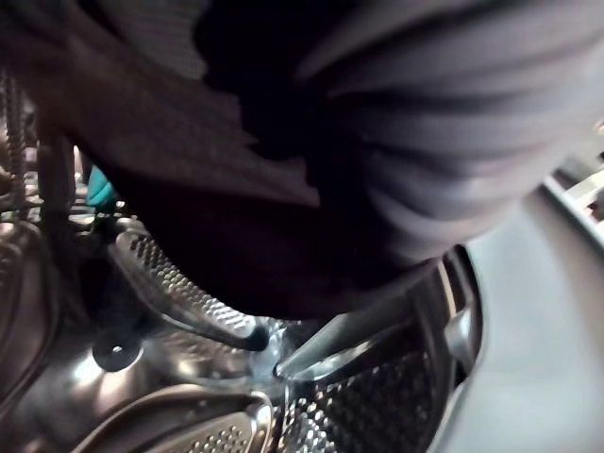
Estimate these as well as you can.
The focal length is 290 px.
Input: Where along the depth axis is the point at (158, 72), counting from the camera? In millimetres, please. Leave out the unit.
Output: 67
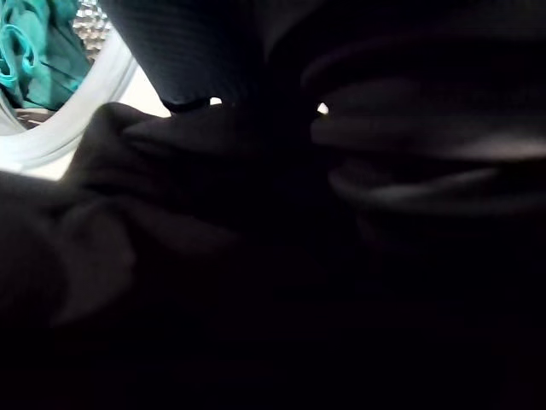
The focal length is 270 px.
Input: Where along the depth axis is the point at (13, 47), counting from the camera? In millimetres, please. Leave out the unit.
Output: 295
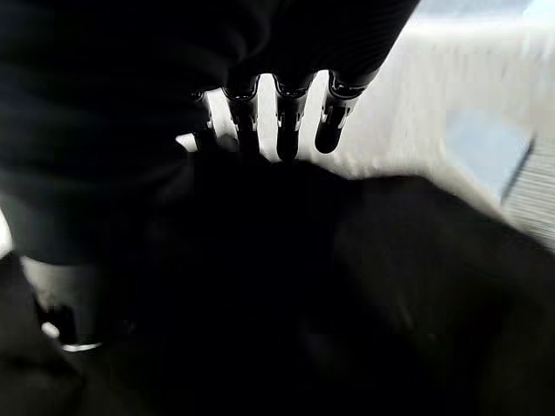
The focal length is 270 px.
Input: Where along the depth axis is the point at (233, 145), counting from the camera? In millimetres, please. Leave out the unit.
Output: 143
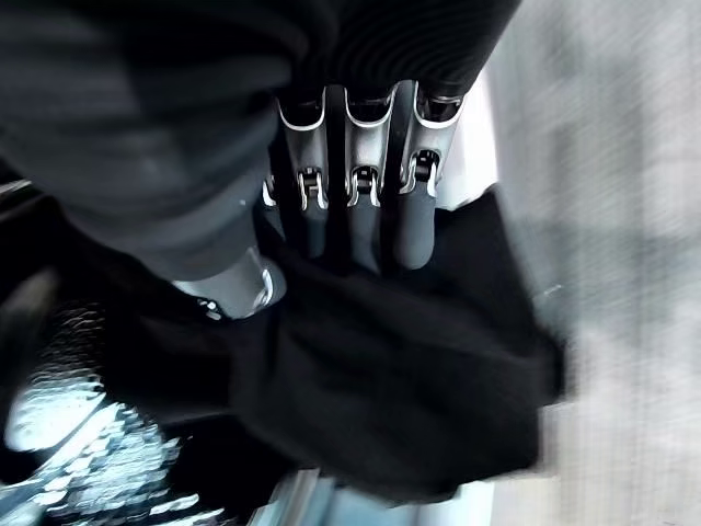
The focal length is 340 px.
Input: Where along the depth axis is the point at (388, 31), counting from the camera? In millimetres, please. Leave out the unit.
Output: 61
